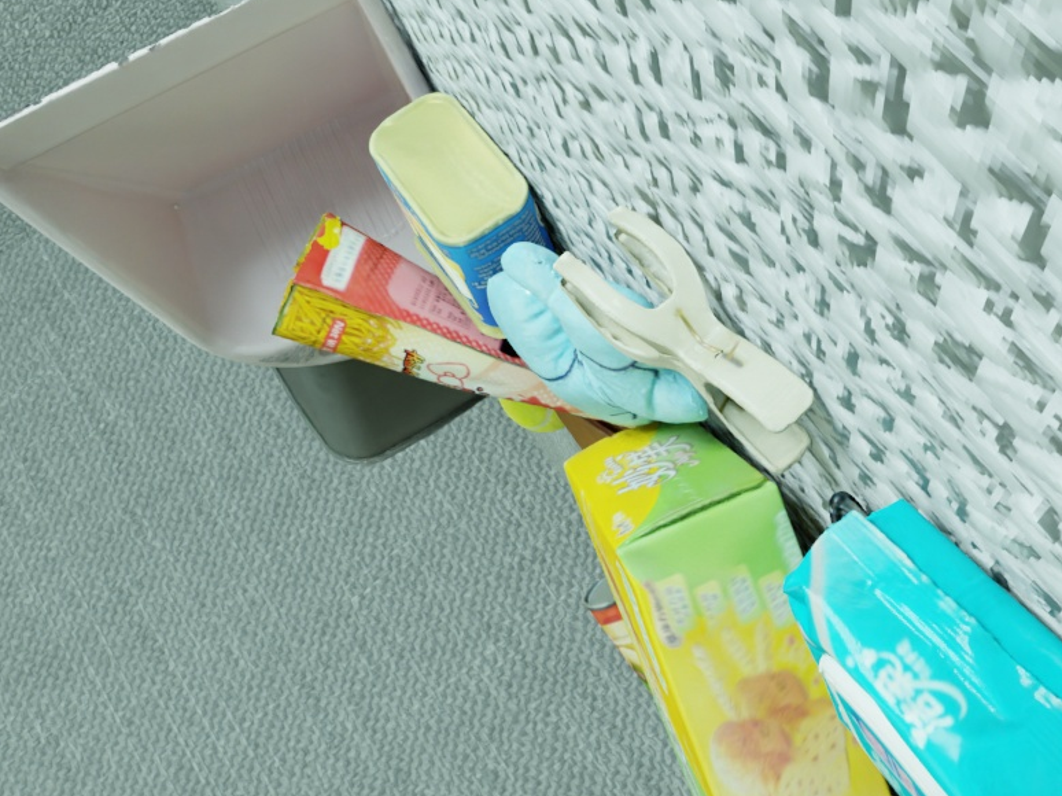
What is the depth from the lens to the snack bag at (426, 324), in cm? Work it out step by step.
Edges: (278, 312), (580, 413)
True size across the view ≈ 18.0 cm
Apparent size = √((580 − 278)² + (413 − 312)²) = 318 px
Focal length ≈ 1260 px
Depth = focal length × true size / apparent size = 1260 × 18.0 / 318 = 71.3 cm
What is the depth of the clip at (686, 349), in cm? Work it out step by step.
Edges: (608, 216), (809, 437)
True size across the view ≈ 9.7 cm
Apparent size = √((809 − 608)² + (437 − 216)²) = 299 px
Depth = focal length × true size / apparent size = 1260 × 9.7 / 299 = 40.9 cm
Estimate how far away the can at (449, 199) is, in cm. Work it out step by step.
Edges: (375, 128), (505, 335)
True size across the view ≈ 12.4 cm
Apparent size = √((505 − 375)² + (335 − 128)²) = 244 px
Depth = focal length × true size / apparent size = 1260 × 12.4 / 244 = 64.0 cm
